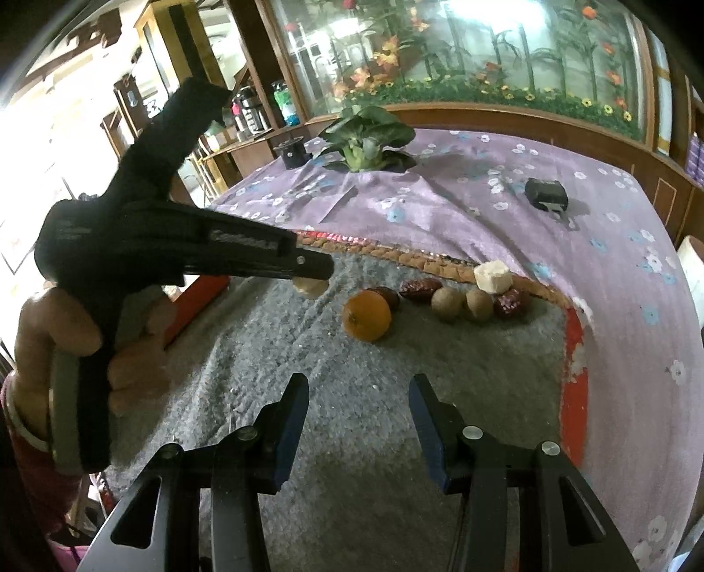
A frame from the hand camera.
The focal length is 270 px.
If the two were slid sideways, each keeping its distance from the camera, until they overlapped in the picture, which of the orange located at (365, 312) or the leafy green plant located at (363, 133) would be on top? the orange
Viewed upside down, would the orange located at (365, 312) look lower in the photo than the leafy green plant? no
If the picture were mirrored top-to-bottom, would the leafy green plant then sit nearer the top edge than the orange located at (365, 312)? no
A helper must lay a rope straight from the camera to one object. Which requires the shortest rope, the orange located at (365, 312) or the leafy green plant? the orange
